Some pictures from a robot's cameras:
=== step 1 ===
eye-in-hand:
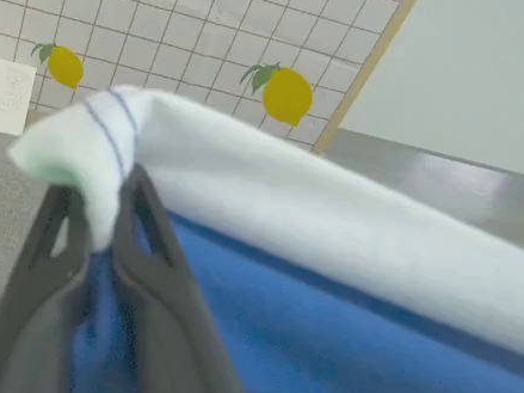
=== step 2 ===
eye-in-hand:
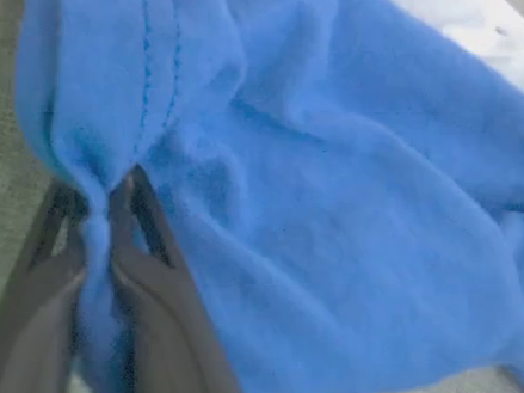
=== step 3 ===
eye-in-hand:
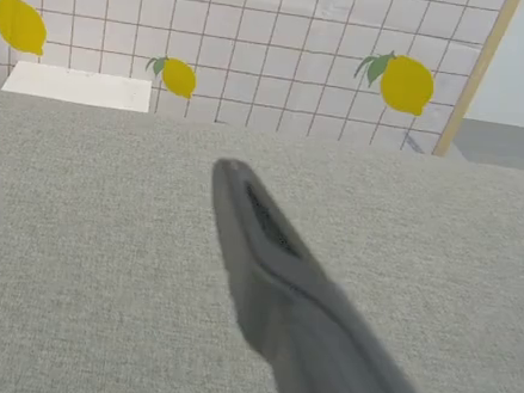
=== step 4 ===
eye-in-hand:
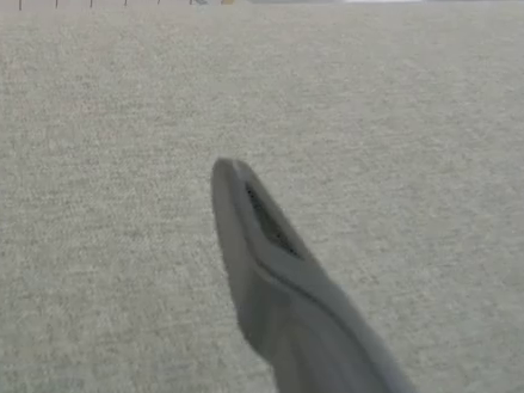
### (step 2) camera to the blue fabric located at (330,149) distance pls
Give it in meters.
The depth of the blue fabric located at (330,149) is 0.17m.

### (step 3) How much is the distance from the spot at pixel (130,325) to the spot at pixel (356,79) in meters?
Measured in 3D, the distance from the spot at pixel (130,325) to the spot at pixel (356,79) is 0.77m.

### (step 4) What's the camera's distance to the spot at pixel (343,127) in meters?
In camera coordinates, the spot at pixel (343,127) has a depth of 0.22m.

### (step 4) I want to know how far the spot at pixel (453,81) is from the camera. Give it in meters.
The distance between the camera and the spot at pixel (453,81) comes out to 0.27m.

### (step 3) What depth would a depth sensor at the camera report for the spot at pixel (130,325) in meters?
The depth of the spot at pixel (130,325) is 0.25m.

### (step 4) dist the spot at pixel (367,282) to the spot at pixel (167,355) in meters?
The vector from the spot at pixel (367,282) to the spot at pixel (167,355) has a length of 0.06m.

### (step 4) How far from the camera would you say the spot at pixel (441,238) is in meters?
Along the camera's viewing axis, the spot at pixel (441,238) is 0.19m out.

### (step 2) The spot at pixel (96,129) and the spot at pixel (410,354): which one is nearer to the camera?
Of the spot at pixel (96,129) and the spot at pixel (410,354), the shallower in depth is the spot at pixel (96,129).

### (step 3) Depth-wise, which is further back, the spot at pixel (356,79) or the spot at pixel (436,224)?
Out of the spot at pixel (356,79) and the spot at pixel (436,224), the one further from the camera is the spot at pixel (356,79).

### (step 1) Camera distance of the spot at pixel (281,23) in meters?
In camera coordinates, the spot at pixel (281,23) has a depth of 0.85m.

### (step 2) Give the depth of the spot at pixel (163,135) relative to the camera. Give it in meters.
The camera sees the spot at pixel (163,135) at a depth of 0.13m.

